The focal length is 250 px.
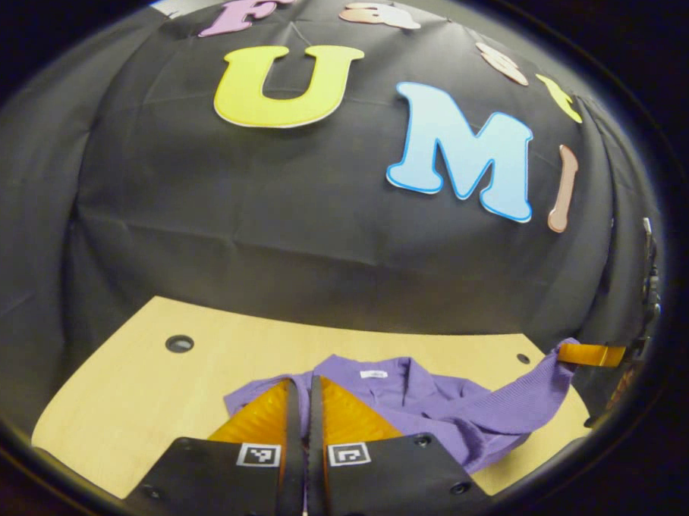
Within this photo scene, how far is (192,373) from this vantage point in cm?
29.5

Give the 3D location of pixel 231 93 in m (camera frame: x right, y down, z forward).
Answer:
(-0.214, -0.401, 0.355)

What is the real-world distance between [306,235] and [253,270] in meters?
0.151

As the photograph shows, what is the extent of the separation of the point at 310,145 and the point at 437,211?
0.293 m

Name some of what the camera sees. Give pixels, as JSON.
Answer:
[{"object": "purple ribbed knit button-up garment", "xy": [426, 402]}]

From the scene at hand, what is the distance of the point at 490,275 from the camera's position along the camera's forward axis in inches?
21.87

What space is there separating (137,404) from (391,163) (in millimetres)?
652

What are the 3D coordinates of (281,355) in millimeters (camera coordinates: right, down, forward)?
(-115, 212, 415)

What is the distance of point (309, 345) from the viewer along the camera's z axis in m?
0.474

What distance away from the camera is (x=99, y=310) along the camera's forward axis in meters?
0.529

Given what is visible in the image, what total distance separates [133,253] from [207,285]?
255 mm

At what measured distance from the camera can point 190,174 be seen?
0.422 metres

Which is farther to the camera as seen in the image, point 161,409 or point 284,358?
point 284,358

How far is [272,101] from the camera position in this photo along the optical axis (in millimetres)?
381

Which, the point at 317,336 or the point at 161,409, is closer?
the point at 161,409

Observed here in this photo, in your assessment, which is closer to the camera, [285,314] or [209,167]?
[209,167]

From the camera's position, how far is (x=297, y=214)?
0.478 metres

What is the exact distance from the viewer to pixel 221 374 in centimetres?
31.8
